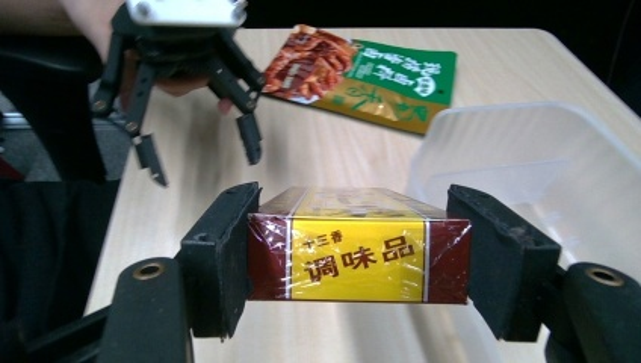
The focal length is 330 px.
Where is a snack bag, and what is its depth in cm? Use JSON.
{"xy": [383, 83], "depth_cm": 39.9}
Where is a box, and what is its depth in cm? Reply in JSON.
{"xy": [349, 244], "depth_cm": 7.2}
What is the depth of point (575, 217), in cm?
27.9
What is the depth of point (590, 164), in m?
0.263
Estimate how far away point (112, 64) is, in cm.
22.1
